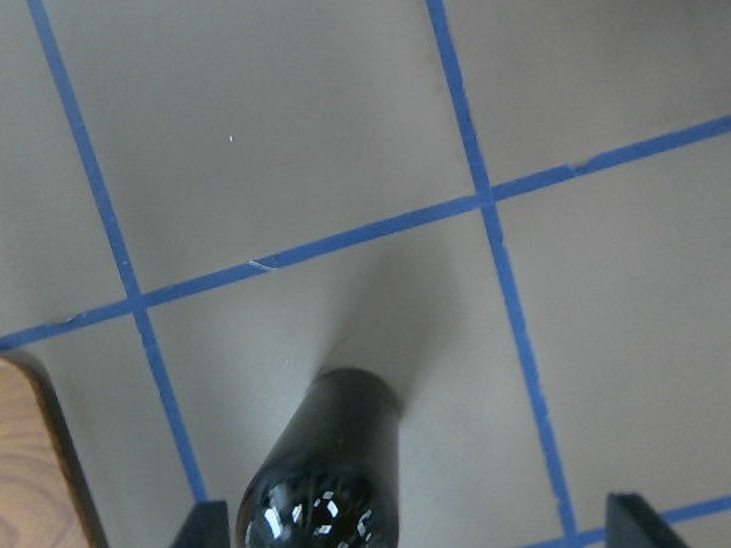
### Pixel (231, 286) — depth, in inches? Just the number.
16.2

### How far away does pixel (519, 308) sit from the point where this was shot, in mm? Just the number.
401

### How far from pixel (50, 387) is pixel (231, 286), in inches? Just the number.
5.9

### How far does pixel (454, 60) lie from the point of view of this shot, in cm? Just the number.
38.4

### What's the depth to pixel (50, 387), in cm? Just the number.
43.1

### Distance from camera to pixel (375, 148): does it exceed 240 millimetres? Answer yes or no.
Yes.

